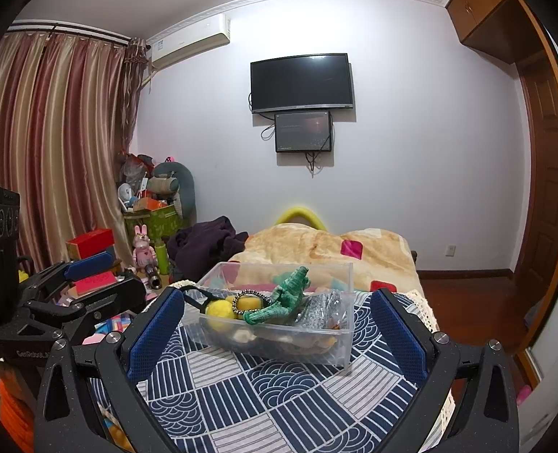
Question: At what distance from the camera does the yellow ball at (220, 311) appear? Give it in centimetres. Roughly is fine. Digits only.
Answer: 30

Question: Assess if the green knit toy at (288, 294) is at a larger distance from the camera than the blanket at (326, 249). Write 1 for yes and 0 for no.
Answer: 0

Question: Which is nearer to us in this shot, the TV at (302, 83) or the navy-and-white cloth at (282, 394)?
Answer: navy-and-white cloth

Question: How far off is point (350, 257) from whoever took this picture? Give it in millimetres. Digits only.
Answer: 780

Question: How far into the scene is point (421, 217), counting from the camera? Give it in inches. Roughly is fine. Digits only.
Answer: 57

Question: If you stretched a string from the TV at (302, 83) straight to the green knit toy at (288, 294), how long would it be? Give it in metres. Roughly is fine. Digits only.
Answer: 1.54

